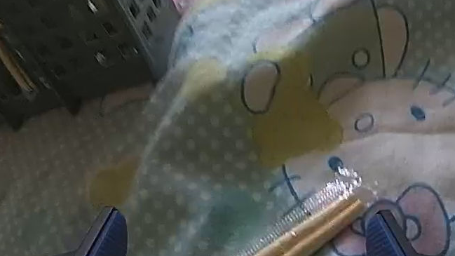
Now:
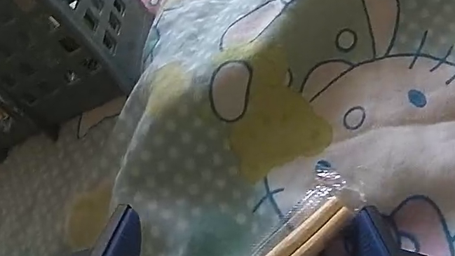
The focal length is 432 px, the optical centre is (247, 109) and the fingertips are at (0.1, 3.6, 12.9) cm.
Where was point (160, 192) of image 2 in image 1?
[186, 166]
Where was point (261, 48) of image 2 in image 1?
[290, 54]
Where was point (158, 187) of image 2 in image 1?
[186, 162]
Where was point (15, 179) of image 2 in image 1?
[30, 147]
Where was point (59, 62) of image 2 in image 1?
[97, 42]
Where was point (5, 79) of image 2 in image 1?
[41, 49]
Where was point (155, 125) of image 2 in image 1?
[189, 106]
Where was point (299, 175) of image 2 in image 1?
[314, 166]
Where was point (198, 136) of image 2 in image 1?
[226, 122]
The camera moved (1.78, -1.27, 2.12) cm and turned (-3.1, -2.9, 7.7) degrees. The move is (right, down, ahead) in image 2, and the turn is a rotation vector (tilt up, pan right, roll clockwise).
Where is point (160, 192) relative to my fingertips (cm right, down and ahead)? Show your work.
Match in image 1: (186, 166)
Lens distortion: small
Corrected for the turn = (186, 166) rotated by (3.1, 2.9, -7.7) degrees = (215, 148)
Shift in x = 215 − 160 = 55 px
Pixels from centre = 215 − 247 = -32 px
Depth = (focal length × move right − pixels from centre × move ahead) / shift = (432 × 1.78 − (-32) × 2.12) / 55 = (768.96 − (-67.84)) / 55 = 836.8 / 55 = 15.2 cm
Right of the camera ≈ -3.2 cm
Down from the camera ≈ 3.0 cm
Offset = (right, down, depth) − fingertips = (-3.2, 3.0, 15.2) − (0.1, 3.6, 12.9) = (-3.3, -0.6, 2.3) cm
Would the fingertips close on that exact spot? no
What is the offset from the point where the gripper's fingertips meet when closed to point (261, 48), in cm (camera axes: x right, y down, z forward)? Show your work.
Match in image 1: (290, 54)
Lens distortion: small
Corrected for the turn = (290, 54) rotated by (3.1, 2.9, -7.7) degrees = (303, 23)
Shift in x = 303 − 261 = 42 px
Pixels from centre = 303 − 247 = 56 px
Depth = (focal length × move right − pixels from centre × move ahead) / shift = (432 × 1.78 − 56 × 2.12) / 42 = (768.96 − 118.72) / 42 = 650.24 / 42 = 15.5 cm
Right of the camera = (x − centre x) × depth / focal length = (261 − 247) × 15.5 / 432 = 0.5 cm
Down from the camera = (y − centre y) × depth / focal length = (48 − 109) × 15.5 / 432 = -2.2 cm
Offset = (right, down, depth) − fingertips = (0.5, -2.2, 15.5) − (0.1, 3.6, 12.9) = (0.4, -5.8, 2.6) cm
Would the fingertips close on that exact spot? no
